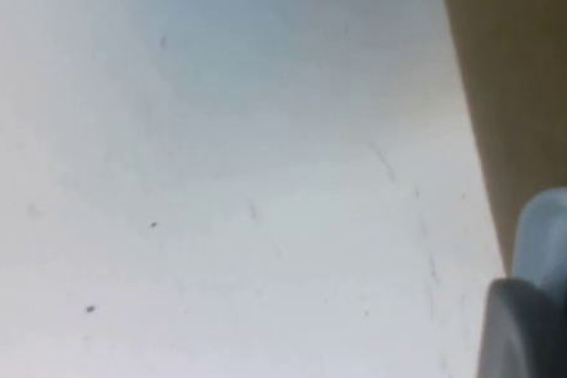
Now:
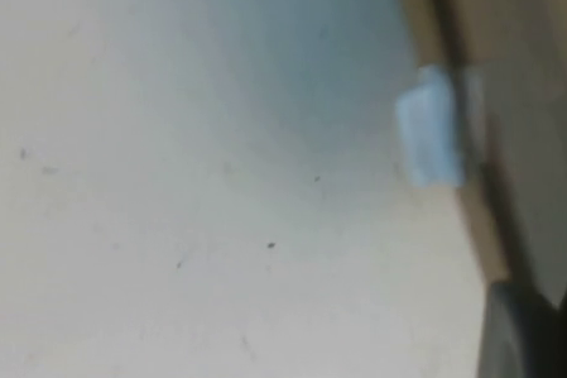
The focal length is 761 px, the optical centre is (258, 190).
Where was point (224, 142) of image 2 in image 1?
[41, 179]
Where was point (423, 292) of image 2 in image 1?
[284, 360]
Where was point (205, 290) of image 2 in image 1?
[5, 373]
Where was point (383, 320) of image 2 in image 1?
out of view
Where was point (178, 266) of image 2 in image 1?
out of view
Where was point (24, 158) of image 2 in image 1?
out of view
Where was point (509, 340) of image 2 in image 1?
on the gripper
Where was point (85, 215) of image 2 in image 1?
out of view
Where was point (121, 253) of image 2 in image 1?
out of view
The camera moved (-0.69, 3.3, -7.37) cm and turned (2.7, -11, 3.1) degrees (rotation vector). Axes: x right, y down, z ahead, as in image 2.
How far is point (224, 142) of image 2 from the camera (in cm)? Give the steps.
Same point in image 1: (41, 179)
Lens distortion: small
Without the rotation = (41, 179) rotated by (-2.7, 11, -3.1) degrees = (193, 222)
Disparity in y = 222 - 142 = 80 px
Pixels from centre = 222 - 190 = 32 px
Depth = (focal length * move down - pixels from centre * move ahead) / disparity = (761 * 3.3 - 32 * (-7.37)) / 80 = (2511.3 - (-235.84)) / 80 = 2747.14 / 80 = 34.3 cm
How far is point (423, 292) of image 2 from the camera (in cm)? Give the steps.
Same point in image 1: (284, 360)
Lens distortion: small
Without the rotation = (284, 360) rotated by (-2.7, 11, -3.1) degrees = (445, 398)
Disparity in y = 398 - 292 = 106 px
Pixels from centre = 398 - 190 = 208 px
Depth = (focal length * move down - pixels from centre * move ahead) / disparity = (761 * 3.3 - 208 * (-7.37)) / 106 = (2511.3 - (-1532.96)) / 106 = 4044.26 / 106 = 38.2 cm
